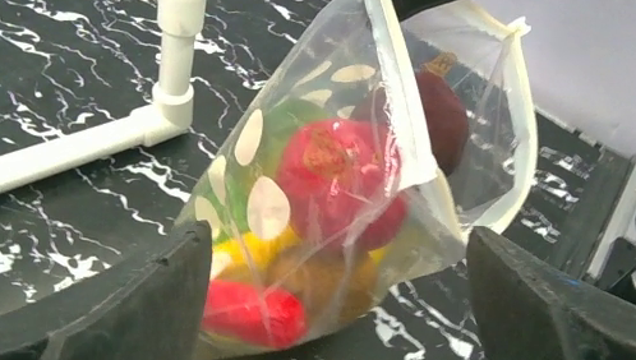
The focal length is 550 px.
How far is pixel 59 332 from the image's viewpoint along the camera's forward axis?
0.079 metres

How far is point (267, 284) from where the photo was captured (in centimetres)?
26.7

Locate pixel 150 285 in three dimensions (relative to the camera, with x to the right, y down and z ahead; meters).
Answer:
(-0.032, 0.020, 0.106)

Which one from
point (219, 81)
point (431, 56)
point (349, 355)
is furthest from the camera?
point (219, 81)

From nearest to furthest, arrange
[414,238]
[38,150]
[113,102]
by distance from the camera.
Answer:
[414,238] < [38,150] < [113,102]

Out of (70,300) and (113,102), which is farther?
(113,102)

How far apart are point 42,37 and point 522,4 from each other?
1.770 ft

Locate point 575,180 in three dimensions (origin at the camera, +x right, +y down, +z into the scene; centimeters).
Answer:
(28.3, 0.1, 59.2)

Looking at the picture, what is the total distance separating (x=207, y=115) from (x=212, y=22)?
153 mm

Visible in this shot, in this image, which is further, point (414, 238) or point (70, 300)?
point (414, 238)

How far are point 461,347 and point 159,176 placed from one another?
0.283m

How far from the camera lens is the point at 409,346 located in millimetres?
419

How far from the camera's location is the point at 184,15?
15.88 inches

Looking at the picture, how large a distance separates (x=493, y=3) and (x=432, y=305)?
0.425 metres

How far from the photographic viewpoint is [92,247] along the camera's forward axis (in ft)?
1.366

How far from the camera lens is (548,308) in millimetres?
90

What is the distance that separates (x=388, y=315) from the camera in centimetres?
43.3

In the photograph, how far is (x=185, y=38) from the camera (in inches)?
16.52

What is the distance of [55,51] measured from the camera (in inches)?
21.36

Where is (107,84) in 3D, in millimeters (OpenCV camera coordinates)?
(-198, -90, 529)

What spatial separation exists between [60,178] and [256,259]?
0.256 meters

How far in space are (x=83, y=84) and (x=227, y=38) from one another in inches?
6.54

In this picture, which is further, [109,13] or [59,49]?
[109,13]
